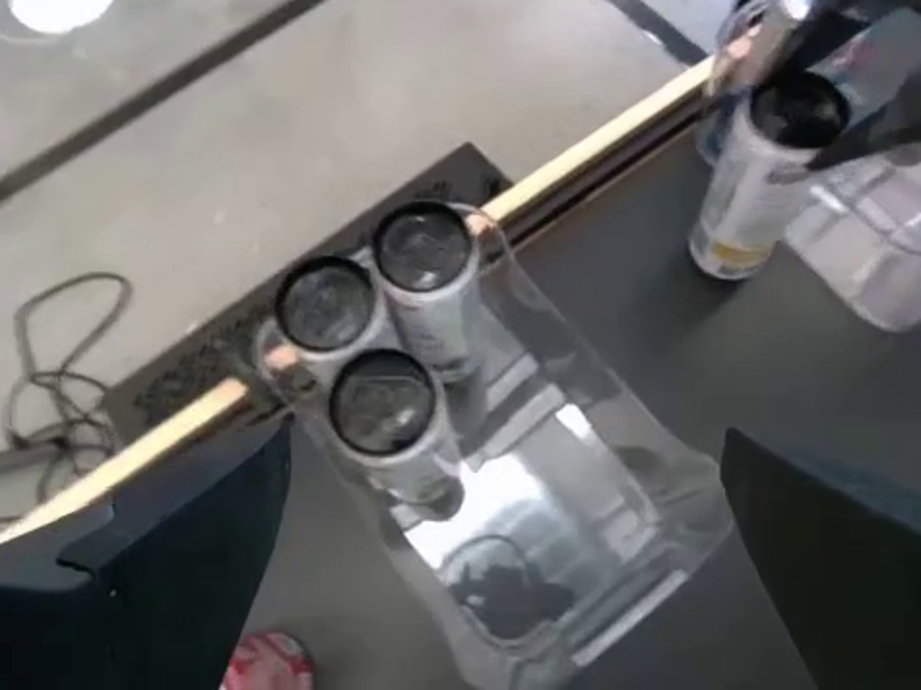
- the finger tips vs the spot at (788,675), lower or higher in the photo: Higher
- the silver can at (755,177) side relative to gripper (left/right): Right
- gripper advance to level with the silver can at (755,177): 27.3 cm
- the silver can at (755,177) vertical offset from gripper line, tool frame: Up: 2.5 cm
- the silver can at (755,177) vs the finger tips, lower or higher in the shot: Higher
